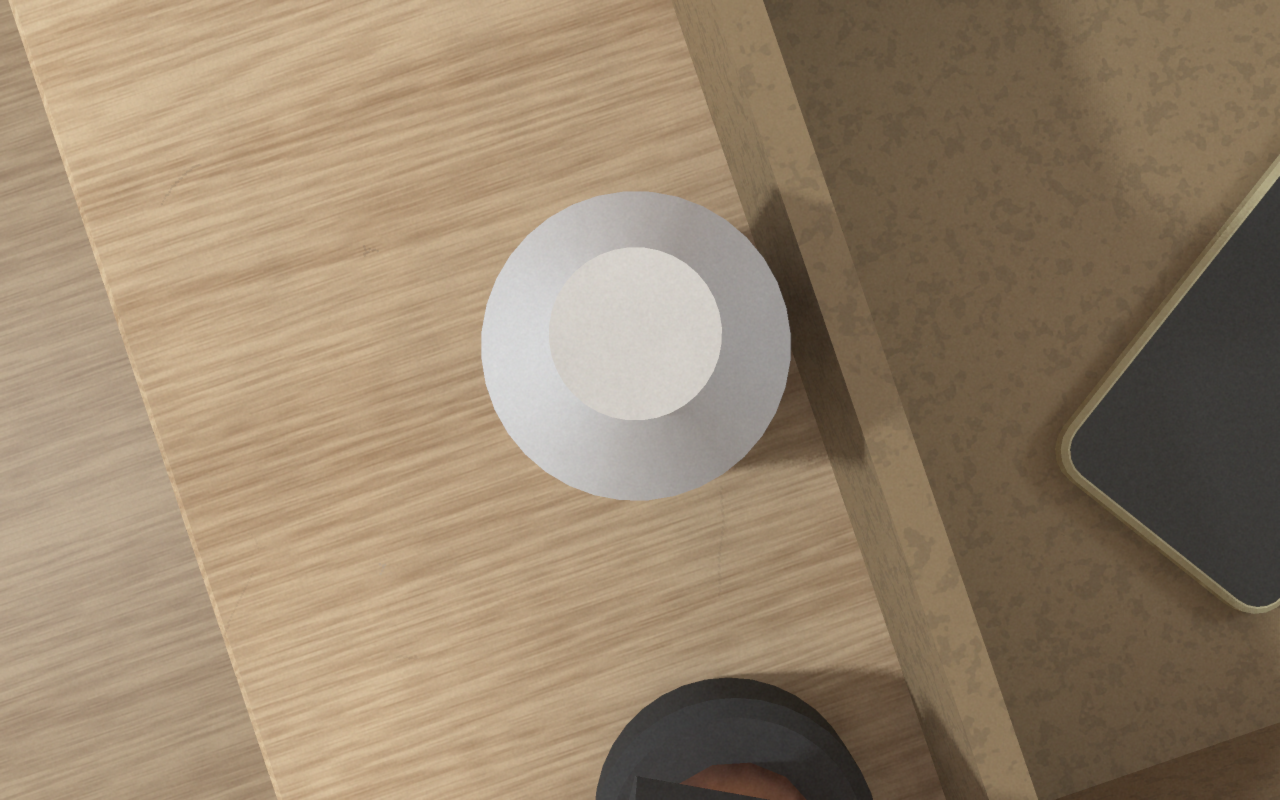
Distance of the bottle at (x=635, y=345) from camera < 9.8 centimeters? No.
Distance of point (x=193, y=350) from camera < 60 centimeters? Yes.
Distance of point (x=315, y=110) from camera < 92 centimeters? Yes.
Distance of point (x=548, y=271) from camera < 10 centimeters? No.
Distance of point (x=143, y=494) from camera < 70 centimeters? No.
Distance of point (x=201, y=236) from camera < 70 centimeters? Yes.
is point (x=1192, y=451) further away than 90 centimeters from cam No.
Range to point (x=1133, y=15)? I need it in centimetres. ~37.7 centimeters.
